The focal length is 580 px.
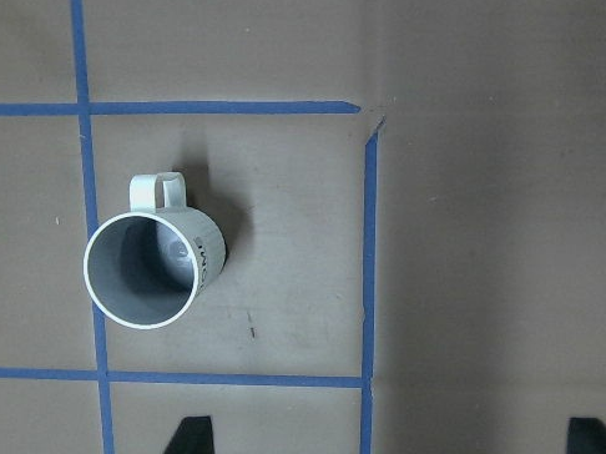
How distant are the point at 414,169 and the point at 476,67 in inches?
3.63

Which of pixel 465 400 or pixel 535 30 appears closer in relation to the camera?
pixel 535 30

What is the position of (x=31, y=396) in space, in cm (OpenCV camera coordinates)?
(-24.4, 15.2, 52.7)

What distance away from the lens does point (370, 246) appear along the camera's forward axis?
483 millimetres

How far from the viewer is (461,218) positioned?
474 millimetres

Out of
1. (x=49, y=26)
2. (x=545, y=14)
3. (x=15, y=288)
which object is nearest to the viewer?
(x=545, y=14)

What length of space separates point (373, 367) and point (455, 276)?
0.349 feet

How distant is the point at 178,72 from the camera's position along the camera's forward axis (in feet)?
1.57

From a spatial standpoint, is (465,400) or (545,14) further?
(465,400)

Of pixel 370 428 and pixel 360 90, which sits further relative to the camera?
pixel 370 428

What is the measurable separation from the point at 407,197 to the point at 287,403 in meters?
0.21

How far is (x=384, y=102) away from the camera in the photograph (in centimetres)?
46.7

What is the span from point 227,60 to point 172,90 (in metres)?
0.05

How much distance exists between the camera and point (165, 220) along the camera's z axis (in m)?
0.41

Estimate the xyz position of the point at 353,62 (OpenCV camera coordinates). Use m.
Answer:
(0.040, -0.131, 0.465)

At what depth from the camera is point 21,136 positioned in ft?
1.63

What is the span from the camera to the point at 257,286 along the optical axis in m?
0.50

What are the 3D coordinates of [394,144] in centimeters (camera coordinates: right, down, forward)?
(7.5, -6.7, 47.0)

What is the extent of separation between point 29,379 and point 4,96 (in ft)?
0.81

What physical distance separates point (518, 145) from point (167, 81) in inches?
11.34

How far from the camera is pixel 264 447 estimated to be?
516 mm

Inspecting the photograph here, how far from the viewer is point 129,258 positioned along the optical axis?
0.46 m

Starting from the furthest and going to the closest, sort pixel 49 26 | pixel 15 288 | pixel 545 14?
pixel 15 288, pixel 49 26, pixel 545 14
